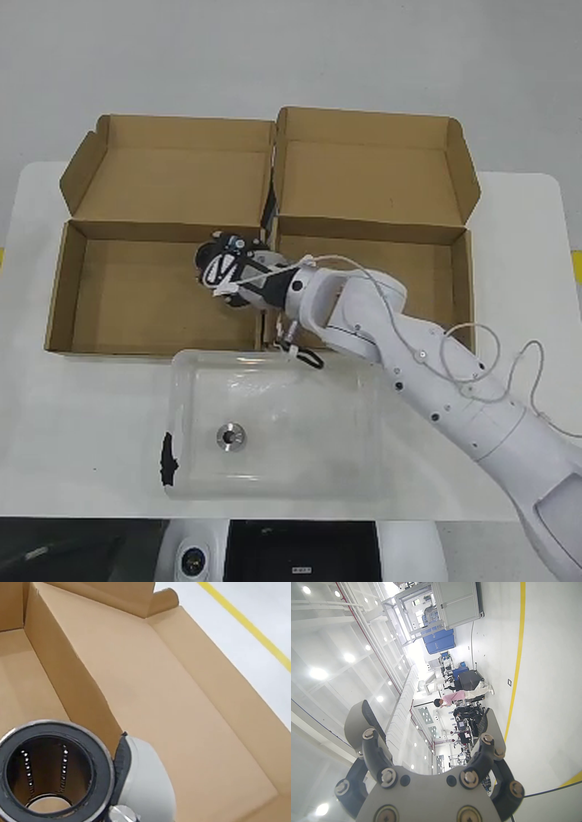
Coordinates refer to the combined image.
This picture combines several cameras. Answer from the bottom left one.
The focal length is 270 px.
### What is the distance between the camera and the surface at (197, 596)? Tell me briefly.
188.6cm from the camera.

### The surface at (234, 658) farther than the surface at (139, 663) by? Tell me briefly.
Roughly 128.2cm farther from the camera.

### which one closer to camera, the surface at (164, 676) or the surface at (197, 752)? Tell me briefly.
The surface at (197, 752) is closer to the camera.

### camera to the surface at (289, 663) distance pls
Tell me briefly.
Approximately 178.5cm.

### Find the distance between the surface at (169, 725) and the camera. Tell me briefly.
It's 26.5cm away.

